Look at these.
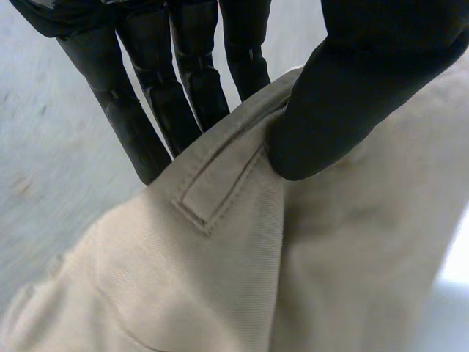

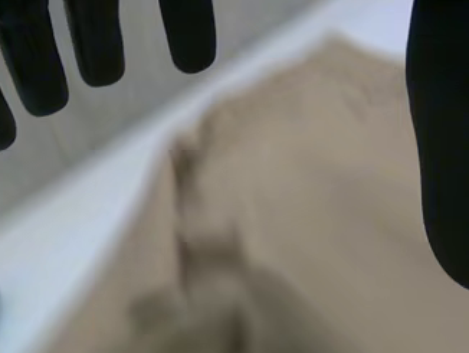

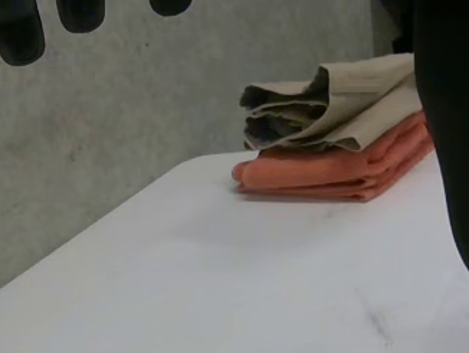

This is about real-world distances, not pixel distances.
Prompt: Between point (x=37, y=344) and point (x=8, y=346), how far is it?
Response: I get 0.042 m.

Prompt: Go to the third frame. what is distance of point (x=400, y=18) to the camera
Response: 1.883 m, roughly.

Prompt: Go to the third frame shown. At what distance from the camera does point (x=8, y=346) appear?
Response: About 0.548 m from the camera.

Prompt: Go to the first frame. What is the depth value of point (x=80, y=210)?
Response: That's 0.518 m.

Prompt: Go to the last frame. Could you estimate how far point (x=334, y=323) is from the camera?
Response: Close to 0.436 m.

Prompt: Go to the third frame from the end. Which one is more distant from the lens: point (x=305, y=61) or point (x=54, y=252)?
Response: Point (x=305, y=61), it's more distant.

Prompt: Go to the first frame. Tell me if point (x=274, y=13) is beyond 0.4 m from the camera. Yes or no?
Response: yes

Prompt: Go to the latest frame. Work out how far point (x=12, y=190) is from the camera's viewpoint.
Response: Approximately 0.737 m.

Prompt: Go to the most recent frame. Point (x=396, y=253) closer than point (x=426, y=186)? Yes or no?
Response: yes

